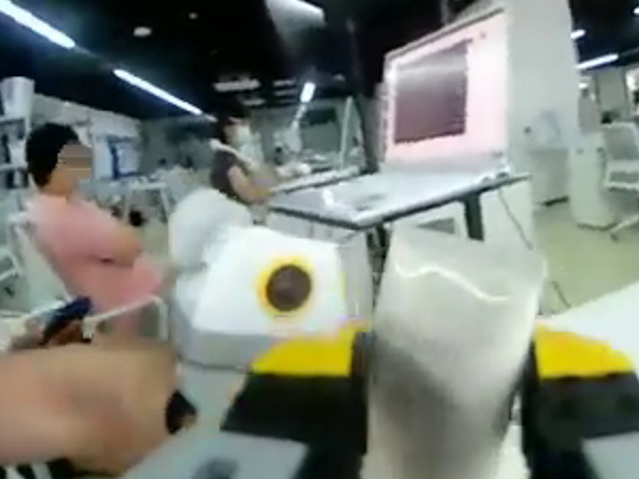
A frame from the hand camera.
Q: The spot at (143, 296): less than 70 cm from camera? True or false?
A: False
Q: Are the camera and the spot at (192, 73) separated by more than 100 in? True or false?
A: True
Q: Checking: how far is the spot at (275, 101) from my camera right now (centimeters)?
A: ~546.8 cm
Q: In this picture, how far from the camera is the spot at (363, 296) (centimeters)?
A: ~188.0 cm
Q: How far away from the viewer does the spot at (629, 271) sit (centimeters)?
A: ~217.9 cm
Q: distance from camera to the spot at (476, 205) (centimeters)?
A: ~77.5 cm
